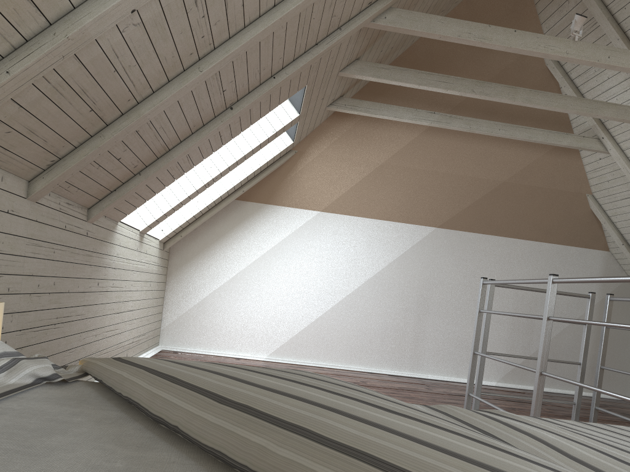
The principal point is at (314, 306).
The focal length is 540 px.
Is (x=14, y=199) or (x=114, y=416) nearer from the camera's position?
(x=114, y=416)

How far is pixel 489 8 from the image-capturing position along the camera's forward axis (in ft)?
11.8

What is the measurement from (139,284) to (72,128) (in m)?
1.96

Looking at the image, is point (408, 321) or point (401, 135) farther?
point (408, 321)

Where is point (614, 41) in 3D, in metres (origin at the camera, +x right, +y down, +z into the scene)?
(1.78, -1.57, 3.21)

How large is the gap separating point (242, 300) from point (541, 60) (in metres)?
2.85

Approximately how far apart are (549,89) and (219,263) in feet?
9.26

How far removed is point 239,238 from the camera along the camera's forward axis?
4465 millimetres

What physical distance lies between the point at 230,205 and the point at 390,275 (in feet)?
4.78

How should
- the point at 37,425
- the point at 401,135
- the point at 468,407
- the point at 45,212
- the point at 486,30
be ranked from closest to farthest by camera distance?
the point at 37,425
the point at 45,212
the point at 486,30
the point at 468,407
the point at 401,135

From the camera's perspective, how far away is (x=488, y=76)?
12.7ft

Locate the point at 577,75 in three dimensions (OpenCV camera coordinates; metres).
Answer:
(1.79, -1.57, 3.69)

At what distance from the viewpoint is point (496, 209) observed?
4.52 meters

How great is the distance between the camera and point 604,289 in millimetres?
4793

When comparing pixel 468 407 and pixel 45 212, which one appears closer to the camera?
pixel 45 212

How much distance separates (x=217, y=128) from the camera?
2383 millimetres

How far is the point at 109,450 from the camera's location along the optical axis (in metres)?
0.48

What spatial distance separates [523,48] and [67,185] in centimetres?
213

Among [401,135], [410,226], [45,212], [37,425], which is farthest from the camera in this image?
[410,226]

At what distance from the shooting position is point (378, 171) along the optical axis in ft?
14.1

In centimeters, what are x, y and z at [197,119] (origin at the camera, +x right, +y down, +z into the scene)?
(-49, -78, 225)

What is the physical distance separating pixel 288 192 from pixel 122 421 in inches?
157

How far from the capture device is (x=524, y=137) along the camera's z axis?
3.82m
